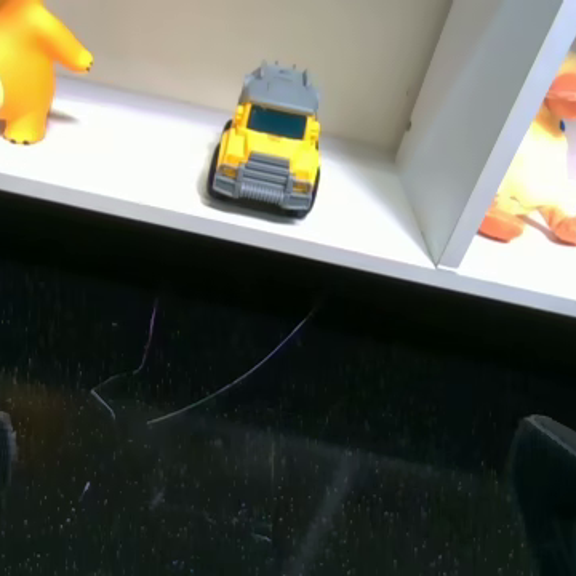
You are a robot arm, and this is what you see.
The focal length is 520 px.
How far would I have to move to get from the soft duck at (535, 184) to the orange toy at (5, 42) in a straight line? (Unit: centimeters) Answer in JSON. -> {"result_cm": 33.6}
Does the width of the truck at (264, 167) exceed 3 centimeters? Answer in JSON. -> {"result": true}
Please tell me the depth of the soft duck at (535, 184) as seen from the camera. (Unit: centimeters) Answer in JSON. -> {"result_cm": 33.7}
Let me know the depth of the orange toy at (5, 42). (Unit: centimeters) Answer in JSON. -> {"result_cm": 28.7}
